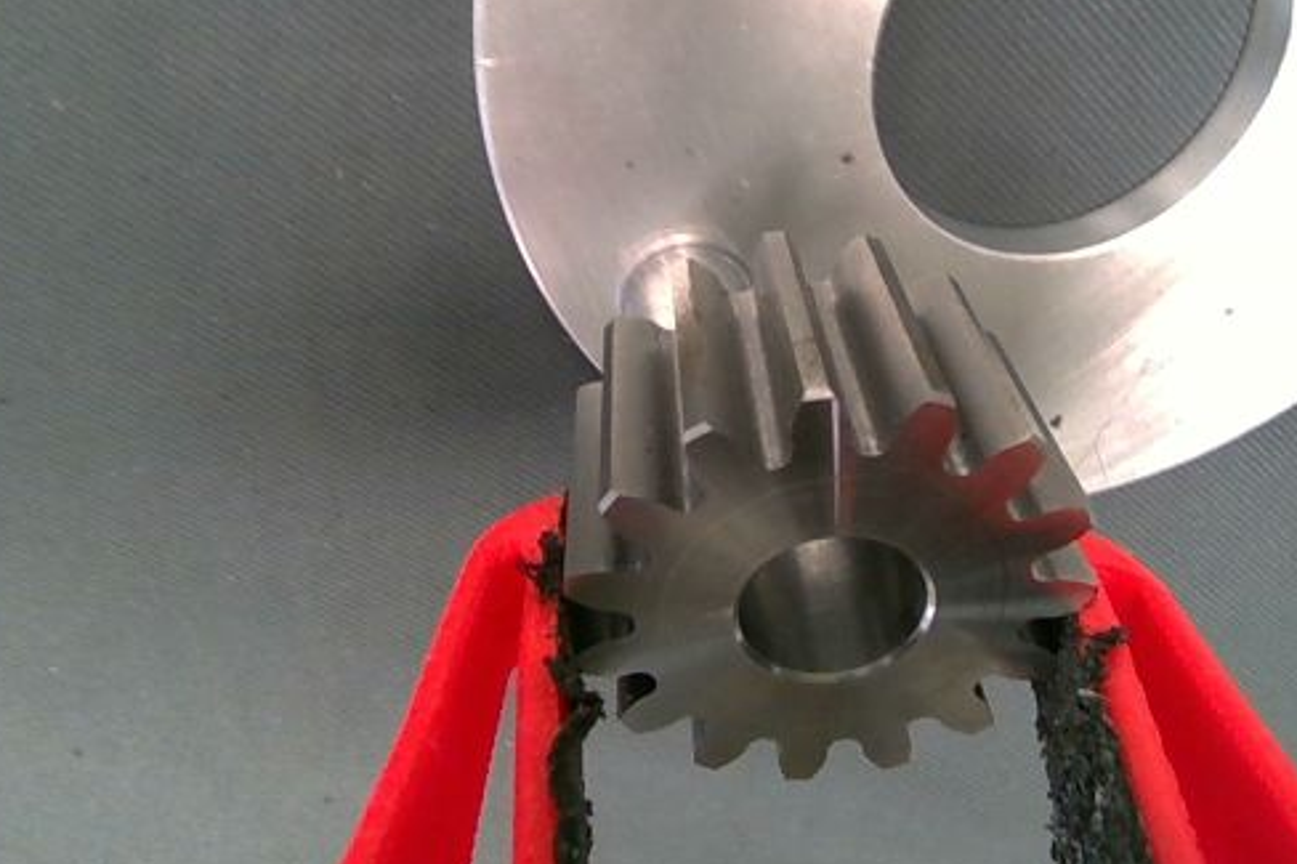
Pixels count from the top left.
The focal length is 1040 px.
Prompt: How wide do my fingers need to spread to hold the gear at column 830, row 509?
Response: Around 39 mm across.

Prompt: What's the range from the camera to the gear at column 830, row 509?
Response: It's 76 mm away.

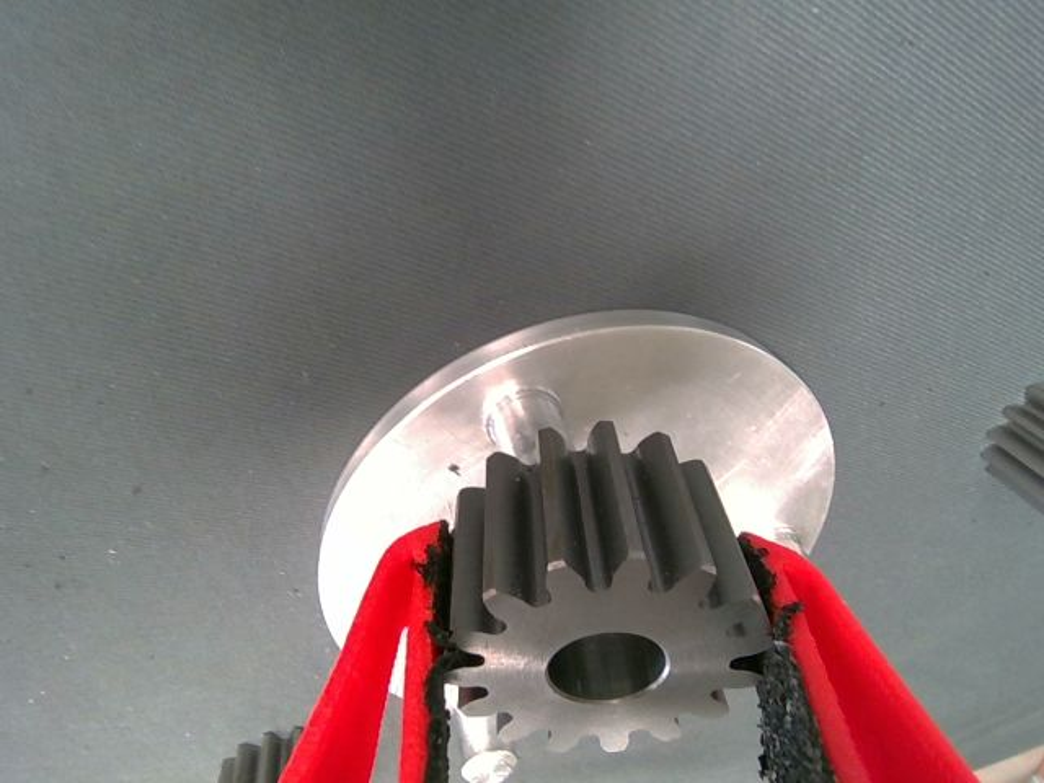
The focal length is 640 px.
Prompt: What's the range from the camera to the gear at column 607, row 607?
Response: It's 75 mm away.

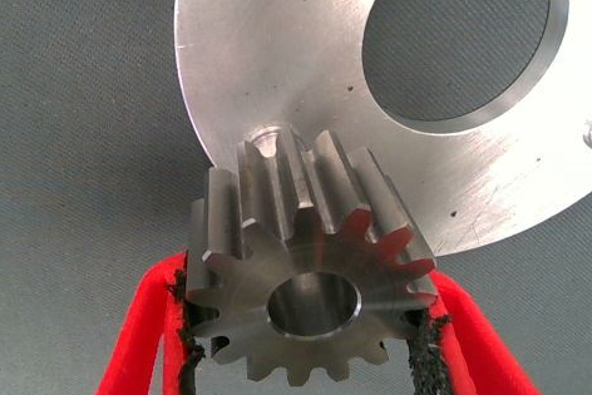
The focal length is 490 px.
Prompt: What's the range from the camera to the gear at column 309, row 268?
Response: It's 77 mm away.

